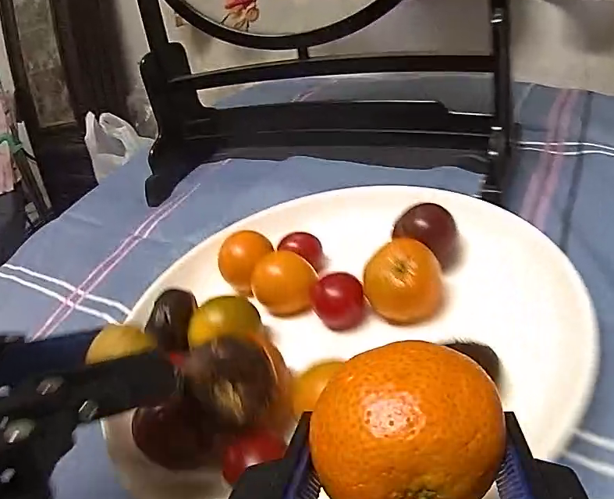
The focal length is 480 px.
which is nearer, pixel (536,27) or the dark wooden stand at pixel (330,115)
the dark wooden stand at pixel (330,115)
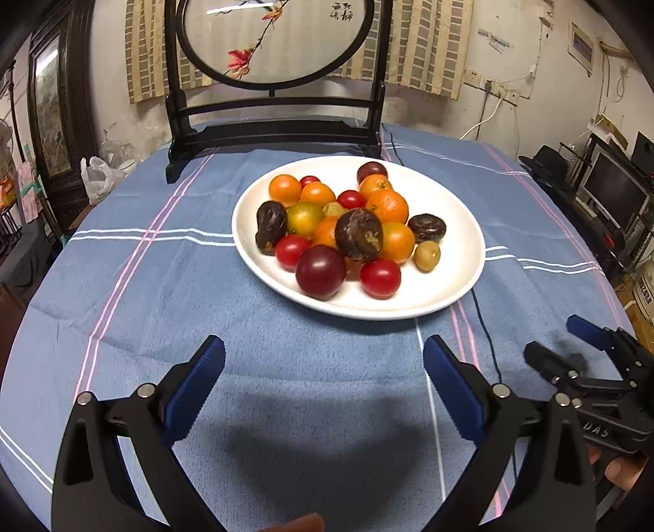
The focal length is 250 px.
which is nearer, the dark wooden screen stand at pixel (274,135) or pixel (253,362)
pixel (253,362)
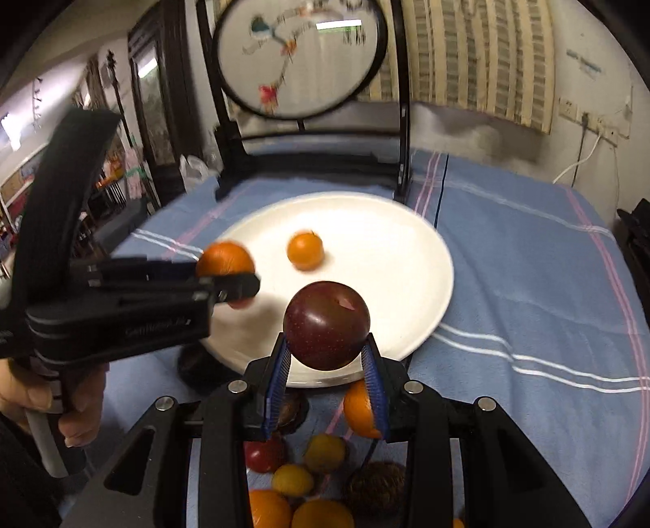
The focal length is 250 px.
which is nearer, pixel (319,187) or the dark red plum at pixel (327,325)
the dark red plum at pixel (327,325)
